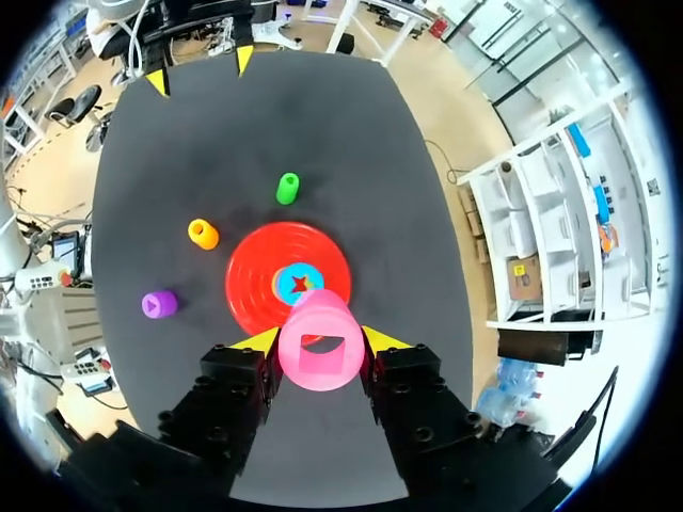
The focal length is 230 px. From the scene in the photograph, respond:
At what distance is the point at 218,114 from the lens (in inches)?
12.45

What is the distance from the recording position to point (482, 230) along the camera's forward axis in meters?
1.352

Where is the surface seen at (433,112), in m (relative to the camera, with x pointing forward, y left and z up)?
(1.547, -0.919, 1.191)

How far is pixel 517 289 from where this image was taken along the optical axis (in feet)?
3.637

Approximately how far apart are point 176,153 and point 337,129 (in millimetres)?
287

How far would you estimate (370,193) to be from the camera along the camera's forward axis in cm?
36.4

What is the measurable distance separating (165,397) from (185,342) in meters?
0.112

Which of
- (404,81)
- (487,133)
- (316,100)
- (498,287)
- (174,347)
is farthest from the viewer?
(487,133)

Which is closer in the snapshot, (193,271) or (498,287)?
(193,271)

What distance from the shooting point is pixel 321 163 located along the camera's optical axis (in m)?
0.350

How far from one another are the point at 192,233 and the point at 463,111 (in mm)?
2586

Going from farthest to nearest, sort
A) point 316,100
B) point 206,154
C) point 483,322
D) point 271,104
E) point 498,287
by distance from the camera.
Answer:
point 483,322, point 498,287, point 316,100, point 271,104, point 206,154

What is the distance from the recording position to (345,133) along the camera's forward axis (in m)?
0.373

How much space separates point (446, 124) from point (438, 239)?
1803 millimetres

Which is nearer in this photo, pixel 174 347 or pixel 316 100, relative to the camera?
pixel 174 347

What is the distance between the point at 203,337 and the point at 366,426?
301 mm

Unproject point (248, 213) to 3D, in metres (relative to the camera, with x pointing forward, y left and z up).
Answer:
(0.307, 0.115, 0.050)

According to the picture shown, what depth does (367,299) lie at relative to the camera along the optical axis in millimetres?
333

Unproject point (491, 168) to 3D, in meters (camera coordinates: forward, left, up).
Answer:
(1.089, -1.035, 0.515)

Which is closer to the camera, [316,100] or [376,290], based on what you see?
[376,290]

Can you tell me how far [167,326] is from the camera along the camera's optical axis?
0.248 m

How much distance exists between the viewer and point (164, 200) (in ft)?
0.900

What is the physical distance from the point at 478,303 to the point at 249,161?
1.664m
